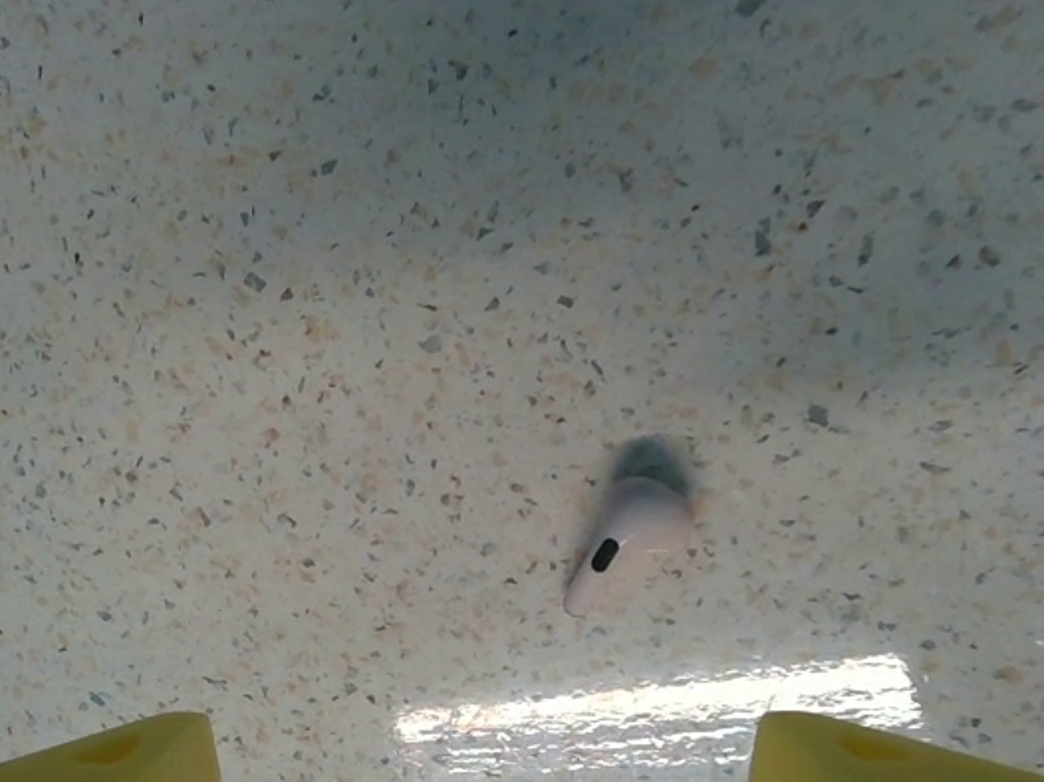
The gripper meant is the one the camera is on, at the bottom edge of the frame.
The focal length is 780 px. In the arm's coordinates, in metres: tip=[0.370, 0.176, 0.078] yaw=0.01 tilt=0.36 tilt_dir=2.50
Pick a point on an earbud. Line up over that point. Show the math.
Earbud: pixel (648, 519)
Going straight down, the gripper lands at: (574, 567)
Gap right in the picture: about 0.014 m
Gap up in the picture: about 0.013 m
Picture right, in the arm's axes = (cos(yaw), sin(yaw)) = (cos(0.01), sin(0.01)) = (1.000, 0.010)
Picture up, in the arm's axes = (-sin(yaw), cos(yaw)) = (-0.010, 1.000)
Move = gap right * picture right + gap up * picture up = 0.014 * (1.000, 0.010) + 0.013 * (-0.010, 1.000) = (0.014, 0.013) m
Goal = tip + move = (0.370, 0.176) + (0.014, 0.013) = (0.384, 0.189) m
Length of the move = sqrt(0.014^2 + 0.013^2) = 0.019 m
Lined up before the move (within 0.02 m)? 0.019 < 0.02, so yes
